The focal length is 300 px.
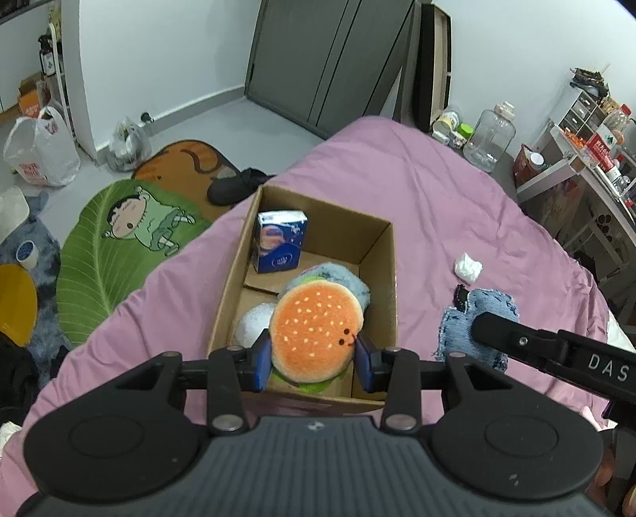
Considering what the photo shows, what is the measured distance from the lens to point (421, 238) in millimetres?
452

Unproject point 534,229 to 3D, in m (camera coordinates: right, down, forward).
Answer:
(0.544, -0.089, 0.581)

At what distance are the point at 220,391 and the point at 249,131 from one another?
141.6 cm

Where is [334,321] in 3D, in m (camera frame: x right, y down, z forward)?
(0.009, 0.026, 0.136)

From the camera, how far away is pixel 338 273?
0.30m

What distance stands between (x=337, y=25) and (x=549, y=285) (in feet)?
4.08

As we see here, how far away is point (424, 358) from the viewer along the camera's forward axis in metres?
0.34

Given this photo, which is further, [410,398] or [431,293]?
[431,293]

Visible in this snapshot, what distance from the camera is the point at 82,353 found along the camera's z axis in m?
0.24

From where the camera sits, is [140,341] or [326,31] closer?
[140,341]

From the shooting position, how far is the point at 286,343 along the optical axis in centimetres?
13.0

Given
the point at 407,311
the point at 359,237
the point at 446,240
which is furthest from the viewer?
the point at 446,240

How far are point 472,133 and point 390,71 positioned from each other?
0.51 m

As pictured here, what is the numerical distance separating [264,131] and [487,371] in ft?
4.70

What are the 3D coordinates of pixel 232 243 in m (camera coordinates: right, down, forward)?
(-0.100, -0.027, 0.353)

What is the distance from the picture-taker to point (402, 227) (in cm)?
45.8

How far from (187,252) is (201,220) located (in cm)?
63.3

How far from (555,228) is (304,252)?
102.1 centimetres

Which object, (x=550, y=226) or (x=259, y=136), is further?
(x=259, y=136)

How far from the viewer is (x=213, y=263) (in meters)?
0.33

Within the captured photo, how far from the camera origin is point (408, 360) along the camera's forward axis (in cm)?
9.3

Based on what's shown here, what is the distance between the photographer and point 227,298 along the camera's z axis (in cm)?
24.1

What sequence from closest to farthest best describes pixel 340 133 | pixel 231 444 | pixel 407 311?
1. pixel 231 444
2. pixel 407 311
3. pixel 340 133
